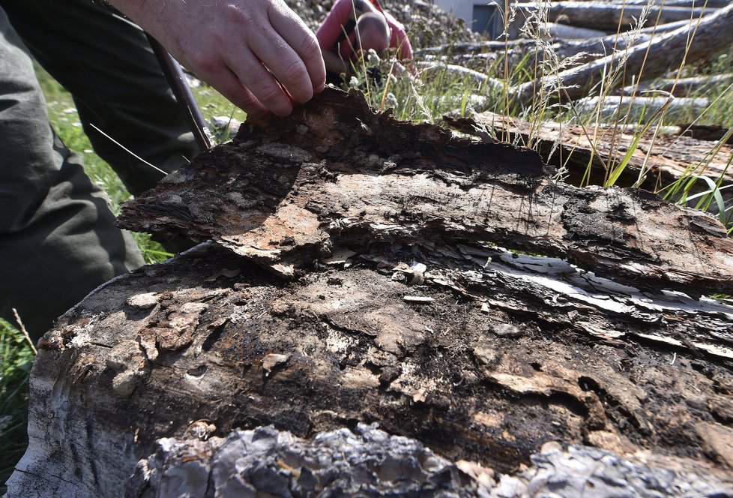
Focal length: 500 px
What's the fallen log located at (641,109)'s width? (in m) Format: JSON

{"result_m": 0.16}

